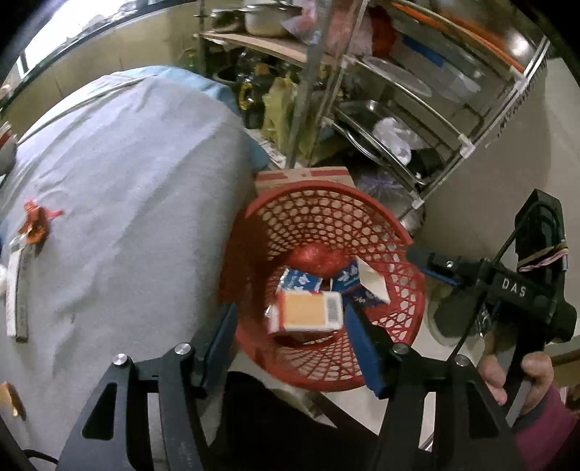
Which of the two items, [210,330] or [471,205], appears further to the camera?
[471,205]

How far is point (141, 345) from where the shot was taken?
0.125 metres

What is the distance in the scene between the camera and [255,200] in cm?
24.2

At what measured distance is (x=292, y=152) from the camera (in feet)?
2.038

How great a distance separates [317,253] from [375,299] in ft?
0.374

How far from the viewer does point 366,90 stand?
681 millimetres

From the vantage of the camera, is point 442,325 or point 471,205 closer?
point 471,205

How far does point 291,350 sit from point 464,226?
78.2 cm

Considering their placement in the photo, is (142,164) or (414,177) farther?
(414,177)

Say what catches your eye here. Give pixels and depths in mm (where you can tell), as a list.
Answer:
- metal rack [399, 91]
- tan scrap [11, 399]
- red wrapper [36, 223]
- basket among blue-and-white cartons [301, 281]: 311 mm
- grey-clothed table [120, 203]: 164 mm
- red mesh basket [406, 319]

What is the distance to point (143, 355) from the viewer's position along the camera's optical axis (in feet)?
0.402

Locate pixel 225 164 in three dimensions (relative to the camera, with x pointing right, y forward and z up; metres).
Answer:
(-0.060, 0.193, 0.079)

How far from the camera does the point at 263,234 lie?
28.3cm

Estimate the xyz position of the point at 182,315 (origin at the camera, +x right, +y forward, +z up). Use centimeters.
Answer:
(-7.6, 13.9, -4.7)

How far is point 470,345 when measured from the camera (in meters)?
0.670

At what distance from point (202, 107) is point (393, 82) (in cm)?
34.9

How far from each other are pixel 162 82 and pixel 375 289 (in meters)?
0.436

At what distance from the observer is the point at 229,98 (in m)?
0.263
